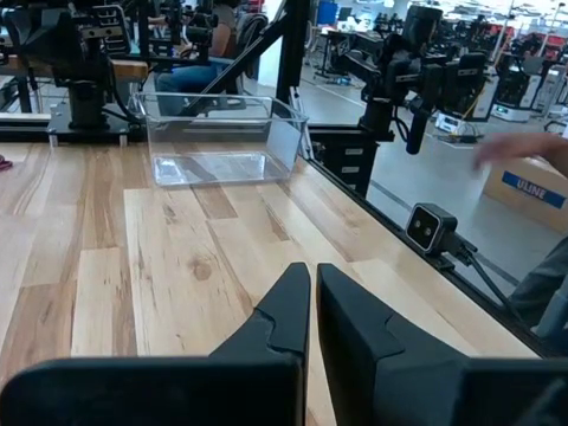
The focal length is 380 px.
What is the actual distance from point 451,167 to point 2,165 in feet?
10.79

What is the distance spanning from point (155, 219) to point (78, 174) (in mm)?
174

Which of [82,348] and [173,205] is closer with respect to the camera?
[82,348]

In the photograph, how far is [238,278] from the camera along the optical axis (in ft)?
1.24

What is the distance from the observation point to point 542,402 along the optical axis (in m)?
0.04

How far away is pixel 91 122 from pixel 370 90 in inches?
22.14

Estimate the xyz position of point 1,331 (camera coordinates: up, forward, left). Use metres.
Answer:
(-0.089, 0.285, 0.212)

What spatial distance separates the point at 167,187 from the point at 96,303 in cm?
24.4

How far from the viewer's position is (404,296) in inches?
15.14

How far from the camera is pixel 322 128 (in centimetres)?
85.0

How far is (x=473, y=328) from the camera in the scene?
1.160 ft

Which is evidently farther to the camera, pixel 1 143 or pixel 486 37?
pixel 486 37

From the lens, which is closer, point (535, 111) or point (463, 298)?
point (463, 298)

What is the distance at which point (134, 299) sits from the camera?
1.094 ft

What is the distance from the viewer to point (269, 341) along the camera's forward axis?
0.06 meters

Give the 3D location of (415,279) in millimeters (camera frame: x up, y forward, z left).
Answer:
(-73, 413, -143)

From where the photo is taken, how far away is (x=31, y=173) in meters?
0.53
